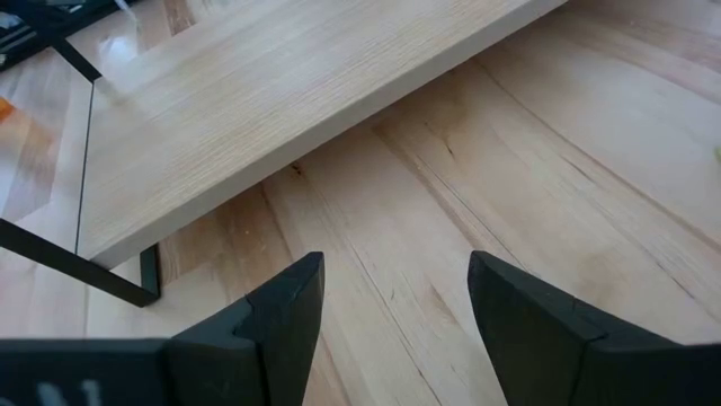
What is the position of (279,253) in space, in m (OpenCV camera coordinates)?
(-0.046, 0.026, 0.198)

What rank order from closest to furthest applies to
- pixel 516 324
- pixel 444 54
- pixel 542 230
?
pixel 516 324 < pixel 542 230 < pixel 444 54

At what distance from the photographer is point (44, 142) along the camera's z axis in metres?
0.38

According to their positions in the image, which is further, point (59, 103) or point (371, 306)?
point (59, 103)

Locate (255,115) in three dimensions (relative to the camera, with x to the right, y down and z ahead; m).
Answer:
(-0.060, -0.049, 0.200)

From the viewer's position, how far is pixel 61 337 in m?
0.21

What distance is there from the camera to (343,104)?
0.18 m

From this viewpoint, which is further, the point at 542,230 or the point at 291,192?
the point at 291,192

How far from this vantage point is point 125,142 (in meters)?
0.22

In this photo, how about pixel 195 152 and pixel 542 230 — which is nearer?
pixel 542 230

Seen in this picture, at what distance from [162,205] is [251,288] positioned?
6.0cm

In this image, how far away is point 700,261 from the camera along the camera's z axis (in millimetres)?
136

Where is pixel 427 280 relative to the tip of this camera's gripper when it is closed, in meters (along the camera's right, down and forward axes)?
(0.018, 0.015, 0.055)

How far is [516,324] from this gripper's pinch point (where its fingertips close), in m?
0.04

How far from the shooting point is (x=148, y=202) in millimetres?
183

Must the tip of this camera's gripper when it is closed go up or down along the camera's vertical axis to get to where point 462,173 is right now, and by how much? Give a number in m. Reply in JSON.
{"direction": "up", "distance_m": 0.035}

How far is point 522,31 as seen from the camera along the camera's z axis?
0.803ft

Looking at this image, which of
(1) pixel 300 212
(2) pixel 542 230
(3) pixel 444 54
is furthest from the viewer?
(1) pixel 300 212

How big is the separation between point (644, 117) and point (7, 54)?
33.91 inches

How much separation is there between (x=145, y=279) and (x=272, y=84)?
0.442 feet

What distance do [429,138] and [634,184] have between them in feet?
0.34

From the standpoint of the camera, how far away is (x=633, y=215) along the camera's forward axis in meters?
0.15

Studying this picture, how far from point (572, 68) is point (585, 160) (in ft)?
0.23

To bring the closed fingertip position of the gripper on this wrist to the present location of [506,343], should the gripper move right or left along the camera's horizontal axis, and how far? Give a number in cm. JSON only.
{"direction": "right", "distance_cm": 2.2}

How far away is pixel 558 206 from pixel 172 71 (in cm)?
26.8

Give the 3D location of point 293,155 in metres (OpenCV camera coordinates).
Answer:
(-0.036, -0.025, 0.184)

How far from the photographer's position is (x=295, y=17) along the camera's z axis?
0.26 meters
